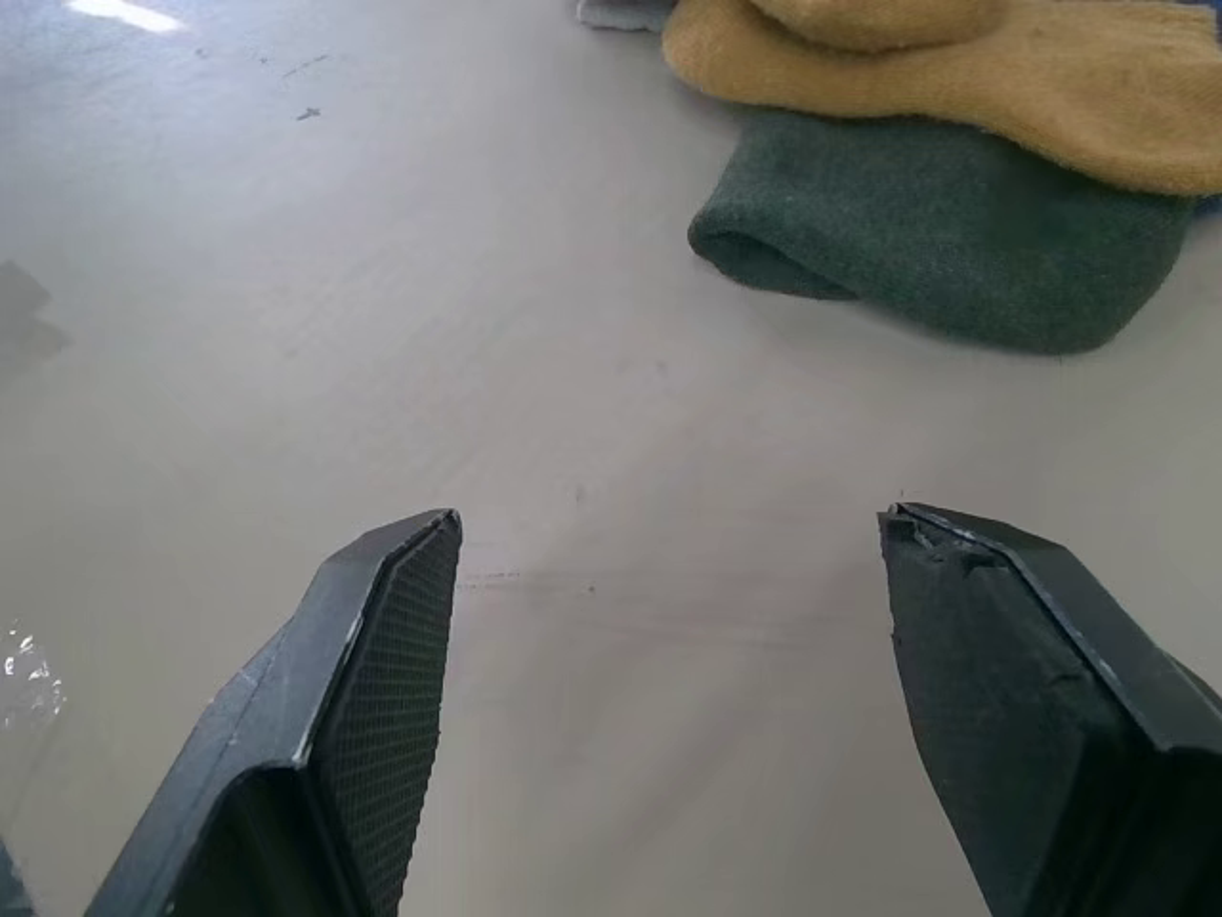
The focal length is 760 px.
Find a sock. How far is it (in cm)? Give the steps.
Position in the image: (936, 220)
Edges: (725, 173), (1160, 280)
Apparent size = √((1160 − 725)² + (280 − 173)²) = 448 px
Physical size ≈ 10.6 cm
Depth = focal length × physical size ÷ apparent size = 760 × 10.6 ÷ 448 = 18.0 cm
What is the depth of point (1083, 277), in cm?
17.2
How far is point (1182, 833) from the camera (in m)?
0.056
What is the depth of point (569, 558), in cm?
15.7
